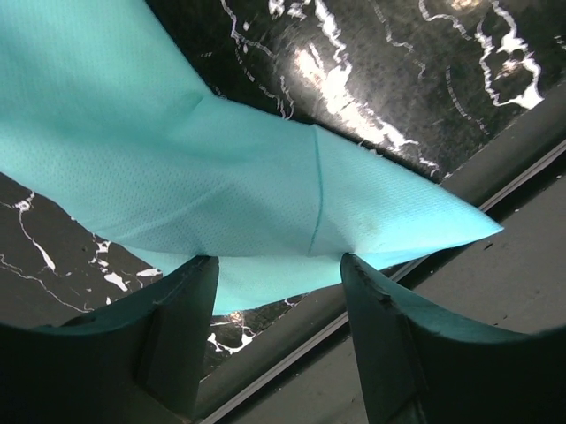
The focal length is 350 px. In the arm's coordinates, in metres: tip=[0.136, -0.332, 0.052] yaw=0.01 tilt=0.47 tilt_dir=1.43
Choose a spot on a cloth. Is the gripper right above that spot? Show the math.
Cloth: pixel (175, 171)
Going straight down, the gripper lands at: (279, 256)
Error right in the image: about -0.040 m
Error up in the image: about 0.041 m
Image right, in the arm's axes = (cos(yaw), sin(yaw)) = (cos(0.01), sin(0.01)) = (1.000, 0.010)
Image up, in the arm's axes = (-sin(yaw), cos(yaw)) = (-0.010, 1.000)
Move = error right * image right + error up * image up = -0.040 * (1.000, 0.010) + 0.041 * (-0.010, 1.000) = (-0.040, 0.041) m
Goal = tip + move = (0.136, -0.332) + (-0.040, 0.041) = (0.096, -0.291) m
Length of the move = sqrt((-0.040)^2 + 0.041^2) = 0.057 m
Lined up (within 0.02 m)? 0.057 >= 0.02, so no
